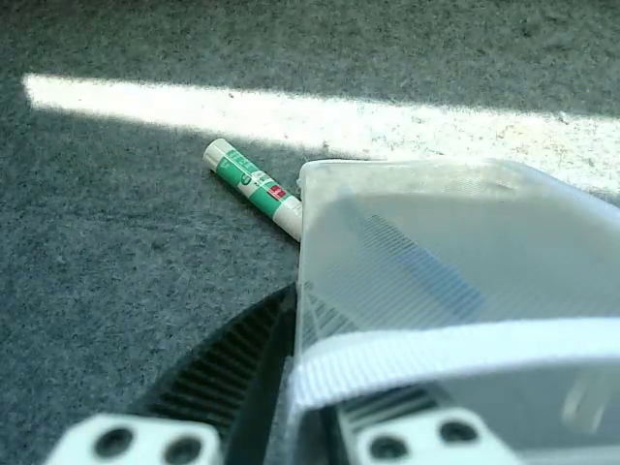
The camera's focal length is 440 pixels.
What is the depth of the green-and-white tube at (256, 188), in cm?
27.0
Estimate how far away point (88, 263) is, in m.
0.276
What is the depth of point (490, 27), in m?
0.294
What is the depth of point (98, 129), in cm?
29.3
